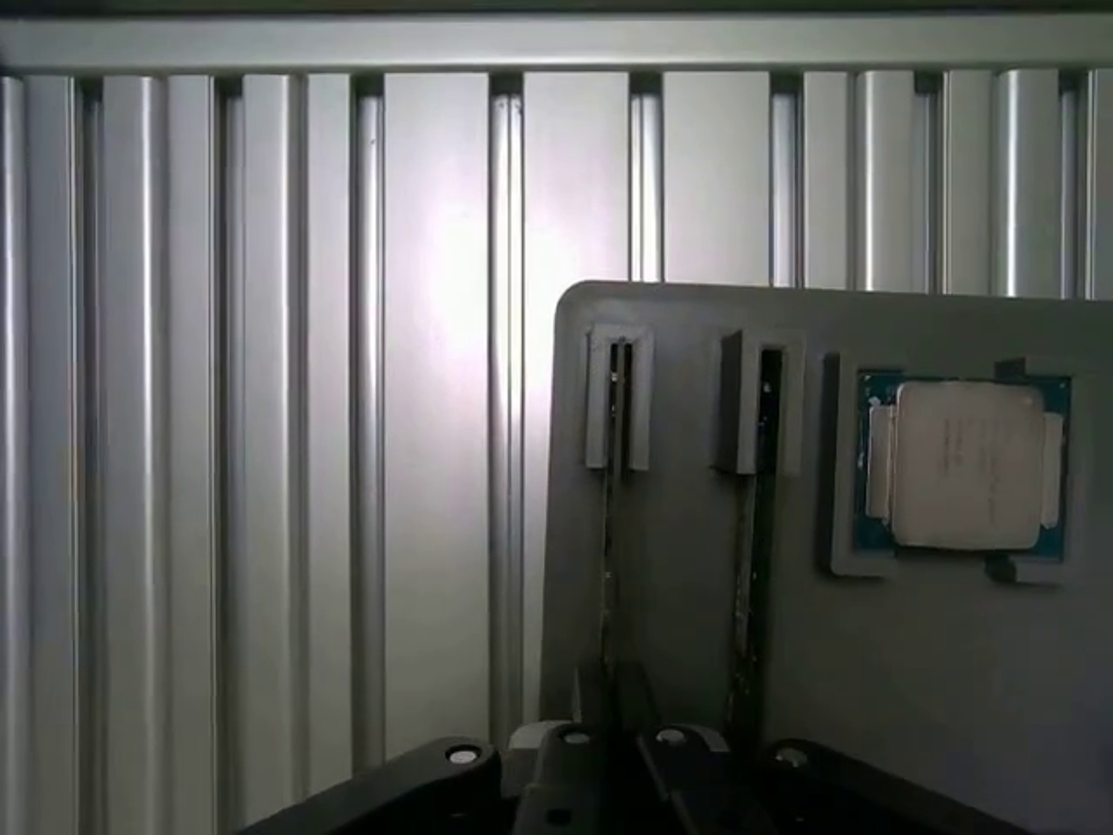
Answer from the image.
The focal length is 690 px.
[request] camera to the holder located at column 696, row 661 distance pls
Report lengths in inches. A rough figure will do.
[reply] 7
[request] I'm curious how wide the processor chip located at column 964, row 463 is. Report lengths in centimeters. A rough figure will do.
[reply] 5
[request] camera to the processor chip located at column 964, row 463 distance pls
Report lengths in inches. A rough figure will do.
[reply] 7
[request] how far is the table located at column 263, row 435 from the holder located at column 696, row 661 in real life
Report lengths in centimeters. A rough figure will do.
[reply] 14
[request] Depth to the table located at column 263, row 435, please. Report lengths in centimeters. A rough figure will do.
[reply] 19
